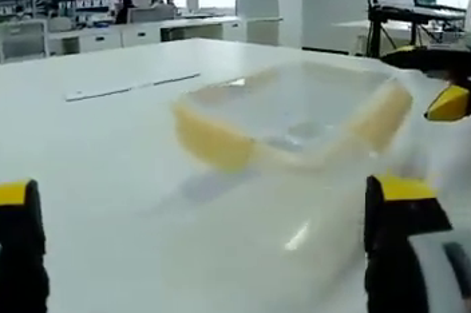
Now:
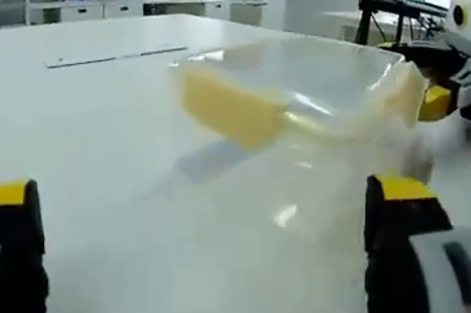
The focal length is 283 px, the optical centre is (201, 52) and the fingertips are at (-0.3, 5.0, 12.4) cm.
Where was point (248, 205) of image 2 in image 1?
[246, 225]
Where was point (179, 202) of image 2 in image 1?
[180, 224]
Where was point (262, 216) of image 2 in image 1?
[260, 234]
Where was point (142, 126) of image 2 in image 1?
[152, 154]
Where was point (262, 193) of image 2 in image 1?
[261, 213]
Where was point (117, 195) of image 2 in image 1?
[124, 216]
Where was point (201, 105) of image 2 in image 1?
[194, 137]
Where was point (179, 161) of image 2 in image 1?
[181, 184]
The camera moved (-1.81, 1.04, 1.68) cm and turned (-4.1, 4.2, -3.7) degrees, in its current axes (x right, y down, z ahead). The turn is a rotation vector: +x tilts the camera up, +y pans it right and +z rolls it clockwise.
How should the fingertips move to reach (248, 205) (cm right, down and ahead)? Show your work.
In image 1: (246, 225)
Lens distortion: significant, but it mostly cancels in the depth
Corrected for the turn = (246, 225) rotated by (4.1, -4.2, 3.7) degrees = (214, 199)
Shift in x = 214 - 248 = -34 px
Pixels from centre = 214 - 201 = 13 px
Depth = (focal length · move right - pixels from centre · move ahead) / shift = (283 · (-1.81) - 13 · 1.68) / (-34) = (-512.23 - 21.84) / (-34) = -534.07 / (-34) = 15.7 cm
Right of the camera ≈ 3.0 cm
Down from the camera ≈ 9.6 cm
Offset = (right, down, depth) - fingertips = (3.0, 9.6, 15.7) - (-0.3, 5.0, 12.4) = (3.3, 4.6, 3.3) cm
Between the fingers? no
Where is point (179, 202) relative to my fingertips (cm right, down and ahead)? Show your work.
In image 1: (180, 224)
Lens distortion: too large to triangulate
Depth by eye ≈ 15.9 cm
Right of the camera ≈ -1.3 cm
Down from the camera ≈ 9.4 cm
Offset = (right, down, depth) - fingertips = (-1.3, 9.4, 15.9) - (-0.3, 5.0, 12.4) = (-1.0, 4.4, 3.5) cm
Between the fingers? no
